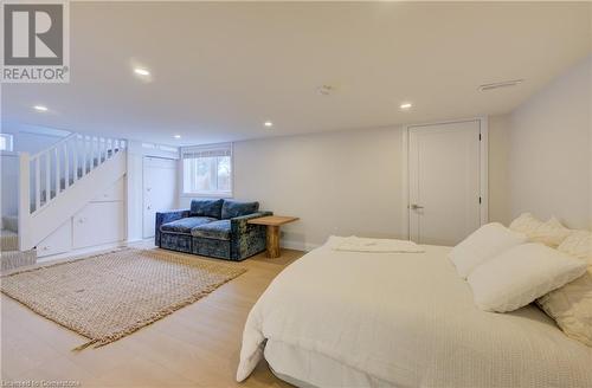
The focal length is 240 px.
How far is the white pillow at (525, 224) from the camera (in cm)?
209.8
